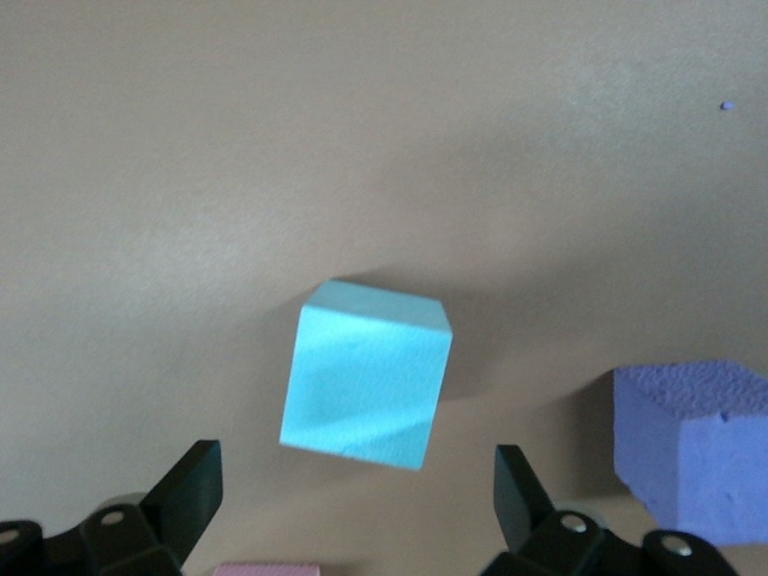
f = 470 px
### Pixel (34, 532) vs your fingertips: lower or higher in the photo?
Lower

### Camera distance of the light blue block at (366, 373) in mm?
183 millimeters

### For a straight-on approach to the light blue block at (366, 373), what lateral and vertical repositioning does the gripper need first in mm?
Right 2 millimeters and up 29 millimeters

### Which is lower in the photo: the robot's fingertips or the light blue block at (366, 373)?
The robot's fingertips

